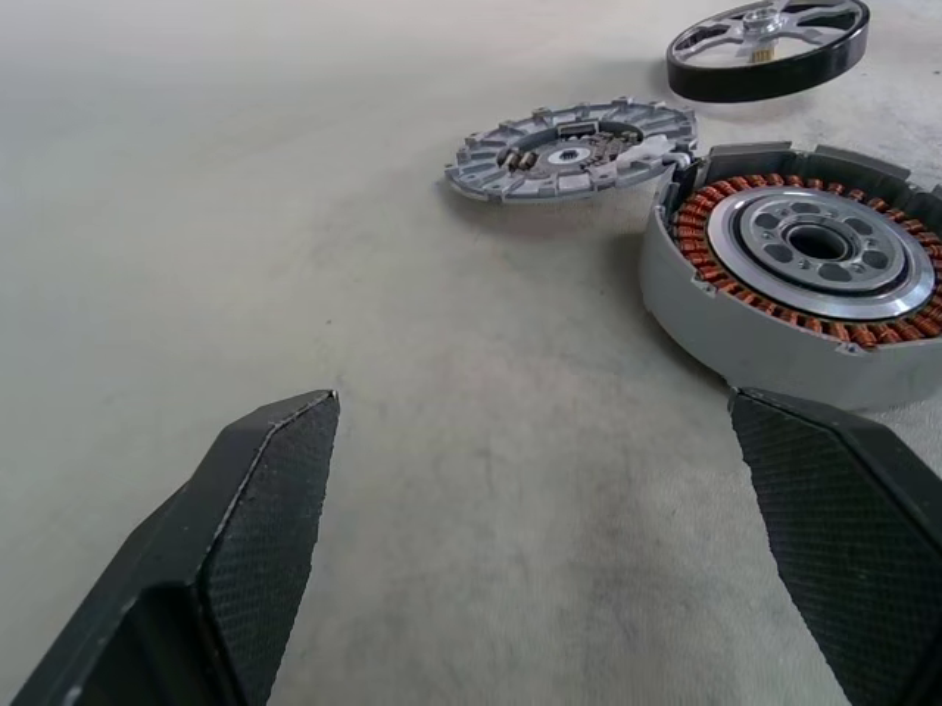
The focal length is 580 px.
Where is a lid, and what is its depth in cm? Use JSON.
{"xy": [580, 150], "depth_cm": 18.6}
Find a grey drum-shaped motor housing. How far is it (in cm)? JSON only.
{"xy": [751, 346], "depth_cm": 11.8}
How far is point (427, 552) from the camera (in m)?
0.107
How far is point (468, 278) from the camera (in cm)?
16.1
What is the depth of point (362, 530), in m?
0.110
